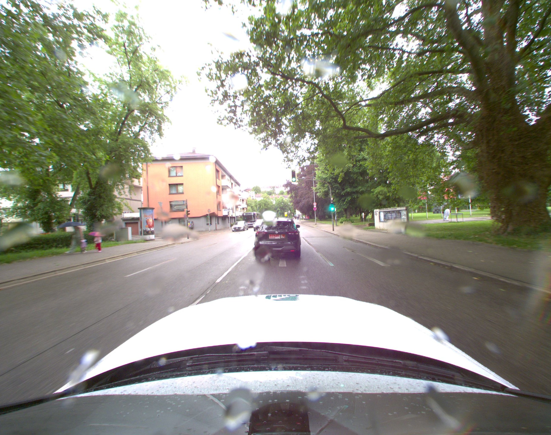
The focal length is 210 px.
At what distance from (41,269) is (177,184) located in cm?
2779

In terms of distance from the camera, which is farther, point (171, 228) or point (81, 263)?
point (171, 228)

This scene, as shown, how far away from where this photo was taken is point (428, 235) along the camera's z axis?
11.4m

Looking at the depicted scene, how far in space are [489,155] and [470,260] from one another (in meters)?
4.75

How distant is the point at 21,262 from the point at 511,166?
20.9m

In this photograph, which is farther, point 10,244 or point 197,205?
point 197,205

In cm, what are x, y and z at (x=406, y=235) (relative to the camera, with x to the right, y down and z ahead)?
(803, 118, 1304)

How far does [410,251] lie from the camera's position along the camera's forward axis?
814 cm

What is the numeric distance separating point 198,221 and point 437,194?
30.8 m

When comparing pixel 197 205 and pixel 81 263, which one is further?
pixel 197 205

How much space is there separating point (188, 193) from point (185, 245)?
20.5 m

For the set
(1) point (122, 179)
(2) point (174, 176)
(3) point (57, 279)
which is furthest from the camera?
(2) point (174, 176)

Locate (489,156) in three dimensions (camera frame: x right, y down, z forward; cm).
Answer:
(821, -229, 804)

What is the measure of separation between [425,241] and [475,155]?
13.6 ft

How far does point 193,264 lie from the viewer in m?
7.34

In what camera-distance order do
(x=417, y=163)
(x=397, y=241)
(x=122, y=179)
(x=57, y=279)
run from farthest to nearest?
1. (x=417, y=163)
2. (x=122, y=179)
3. (x=397, y=241)
4. (x=57, y=279)

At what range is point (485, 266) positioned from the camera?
5455mm

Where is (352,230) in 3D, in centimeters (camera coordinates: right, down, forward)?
(711, 140, 2012)

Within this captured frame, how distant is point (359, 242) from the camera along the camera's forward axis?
12.5m

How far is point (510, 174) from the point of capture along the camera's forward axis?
27.4ft

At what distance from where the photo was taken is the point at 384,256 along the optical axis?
315 inches

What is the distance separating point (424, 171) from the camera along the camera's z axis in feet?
57.4

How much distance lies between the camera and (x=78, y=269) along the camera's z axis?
26.5 feet
